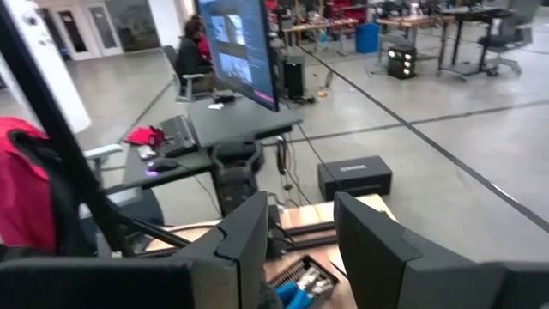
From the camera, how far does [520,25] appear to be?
3759 millimetres

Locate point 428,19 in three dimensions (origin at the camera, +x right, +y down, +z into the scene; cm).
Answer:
(233.5, -207.1, 417.7)

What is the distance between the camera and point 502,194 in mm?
2057

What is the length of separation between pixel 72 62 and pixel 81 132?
2.84m

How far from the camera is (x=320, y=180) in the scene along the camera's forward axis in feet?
7.29

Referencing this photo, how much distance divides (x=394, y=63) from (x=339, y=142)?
2.52 meters

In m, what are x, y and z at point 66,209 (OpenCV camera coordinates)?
(-0.875, 0.224, 1.154)

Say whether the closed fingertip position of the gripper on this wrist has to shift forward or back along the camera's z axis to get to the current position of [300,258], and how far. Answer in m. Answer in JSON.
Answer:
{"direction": "forward", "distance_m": 0.603}

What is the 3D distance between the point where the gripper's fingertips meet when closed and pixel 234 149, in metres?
0.41

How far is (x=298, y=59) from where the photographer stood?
4.20m

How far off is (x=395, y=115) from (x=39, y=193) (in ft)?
11.18

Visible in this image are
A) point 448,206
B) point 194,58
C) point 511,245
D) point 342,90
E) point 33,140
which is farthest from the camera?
point 342,90

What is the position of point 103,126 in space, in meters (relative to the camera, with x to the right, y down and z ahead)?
(-2.369, -0.402, 3.809)

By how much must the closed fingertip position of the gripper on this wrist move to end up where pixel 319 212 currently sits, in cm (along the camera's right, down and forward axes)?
(13.5, 16.6, 79.5)

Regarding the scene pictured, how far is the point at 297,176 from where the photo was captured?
2.54 m

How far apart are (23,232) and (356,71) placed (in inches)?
202.39

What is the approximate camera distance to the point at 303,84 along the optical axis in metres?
4.18

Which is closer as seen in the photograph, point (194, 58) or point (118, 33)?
point (194, 58)

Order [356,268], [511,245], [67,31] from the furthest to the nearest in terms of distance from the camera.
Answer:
[67,31] > [511,245] > [356,268]

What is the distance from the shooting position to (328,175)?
84.10 inches

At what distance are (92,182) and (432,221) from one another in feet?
6.60

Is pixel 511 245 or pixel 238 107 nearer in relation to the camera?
pixel 238 107

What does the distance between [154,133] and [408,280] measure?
1416mm

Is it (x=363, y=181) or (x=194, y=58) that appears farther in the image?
(x=194, y=58)

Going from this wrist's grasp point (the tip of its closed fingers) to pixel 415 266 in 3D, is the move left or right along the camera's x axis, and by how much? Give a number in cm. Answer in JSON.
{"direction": "right", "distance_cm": 1.7}

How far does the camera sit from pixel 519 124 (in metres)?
2.89

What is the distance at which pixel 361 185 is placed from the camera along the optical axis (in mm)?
2107
